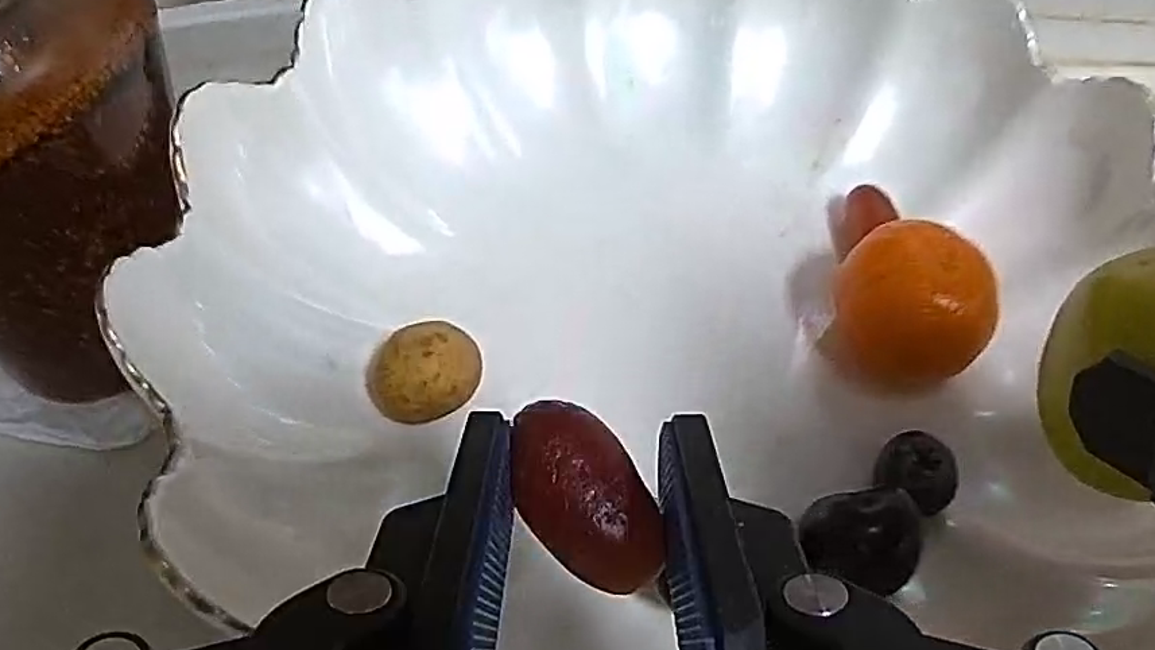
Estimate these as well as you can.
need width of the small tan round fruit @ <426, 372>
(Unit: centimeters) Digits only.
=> 3.0
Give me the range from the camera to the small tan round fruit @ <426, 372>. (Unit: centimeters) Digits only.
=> 19.7
